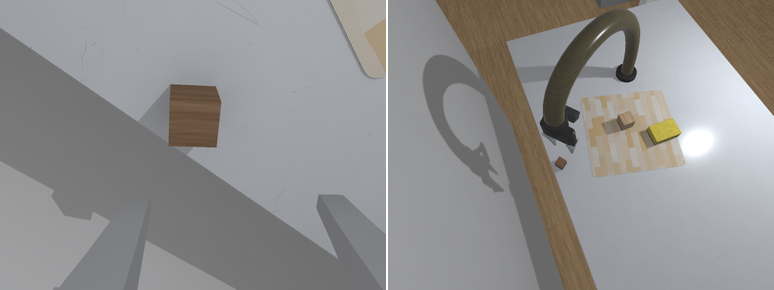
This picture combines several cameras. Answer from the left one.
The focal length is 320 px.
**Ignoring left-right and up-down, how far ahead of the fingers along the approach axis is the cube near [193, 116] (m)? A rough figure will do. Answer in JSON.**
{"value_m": 0.10}

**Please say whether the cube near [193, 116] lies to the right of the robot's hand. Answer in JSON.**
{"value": false}

